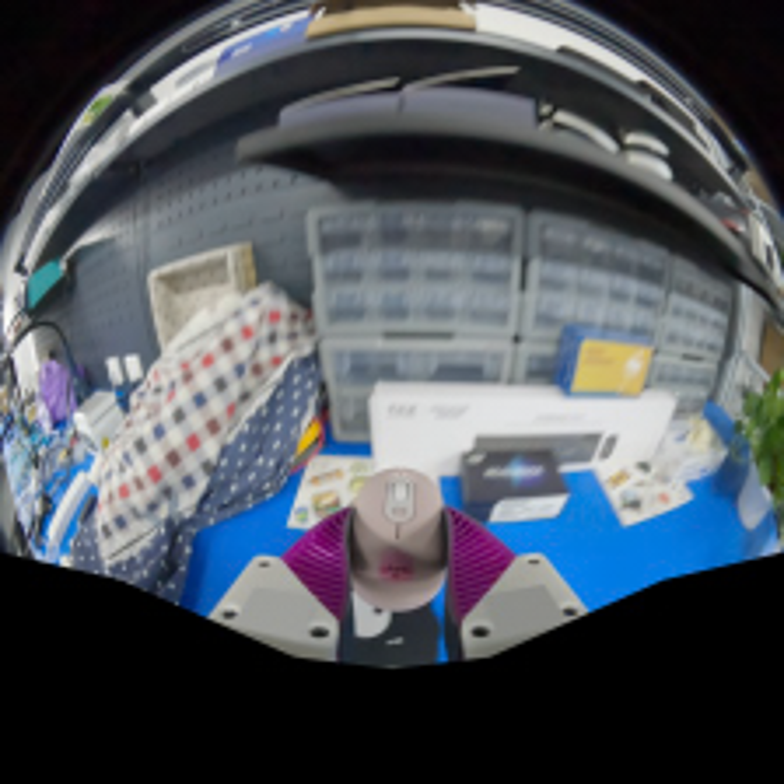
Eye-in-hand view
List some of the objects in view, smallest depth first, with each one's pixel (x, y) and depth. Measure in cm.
checkered cloth: [162, 460], 29.7 cm
yellow and blue box: [589, 362], 35.0 cm
black box: [495, 484], 37.4 cm
navy polka dot cloth: [253, 463], 39.0 cm
white keyboard box: [428, 428], 42.3 cm
sticker sheet: [330, 484], 45.3 cm

